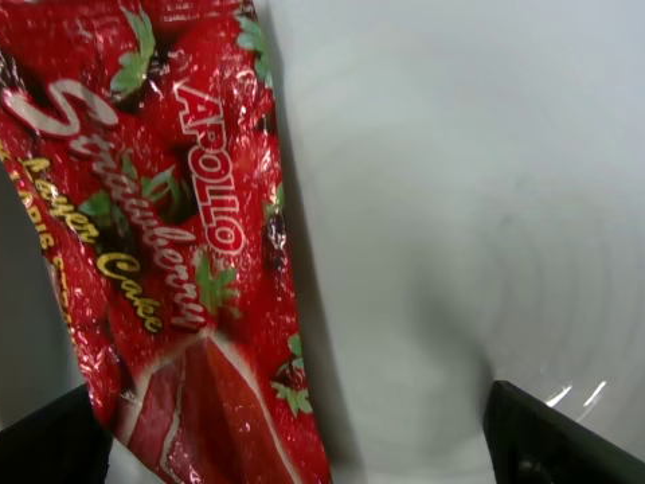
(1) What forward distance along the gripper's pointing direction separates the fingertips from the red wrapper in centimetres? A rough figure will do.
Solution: 1 cm
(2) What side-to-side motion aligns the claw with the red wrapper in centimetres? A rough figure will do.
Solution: 3 cm left
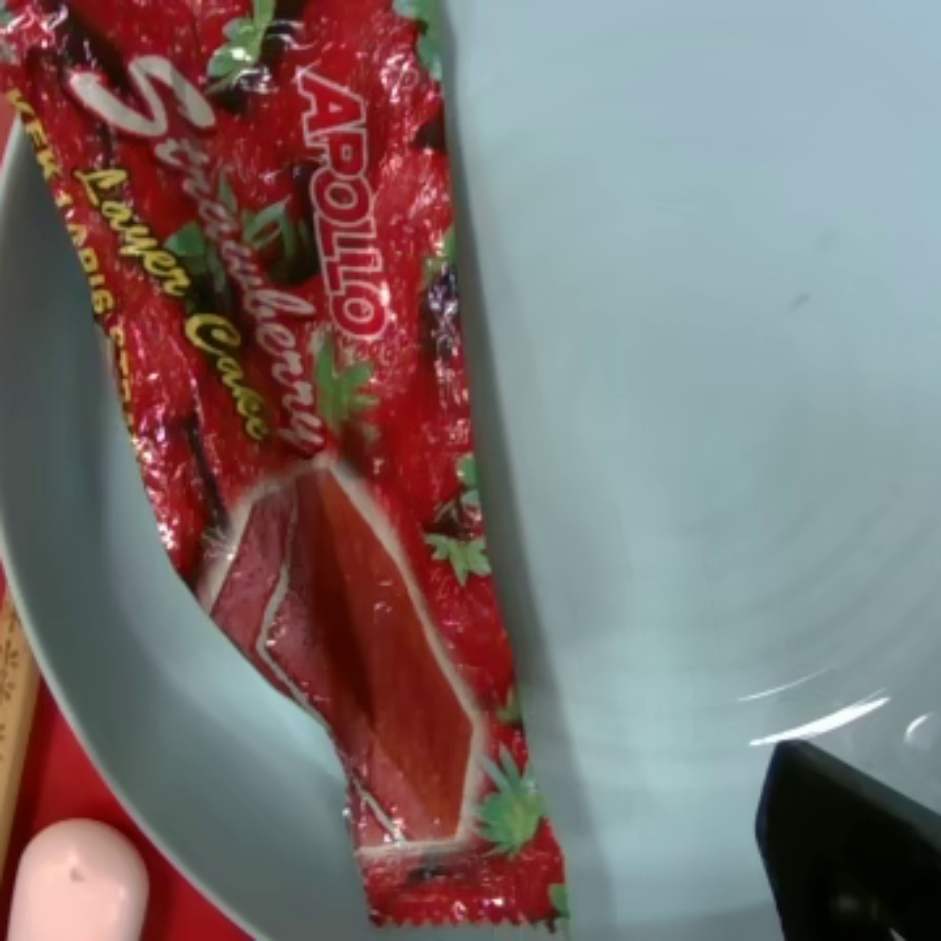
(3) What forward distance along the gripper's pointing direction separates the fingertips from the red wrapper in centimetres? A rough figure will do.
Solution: 4 cm
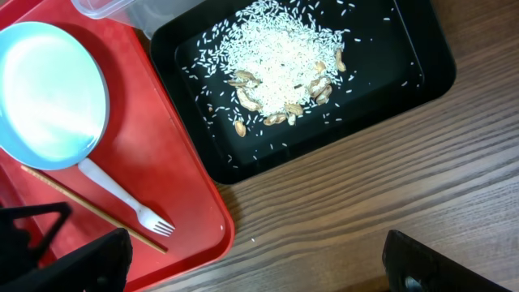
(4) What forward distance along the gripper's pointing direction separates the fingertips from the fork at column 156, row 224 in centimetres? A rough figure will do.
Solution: 20 cm
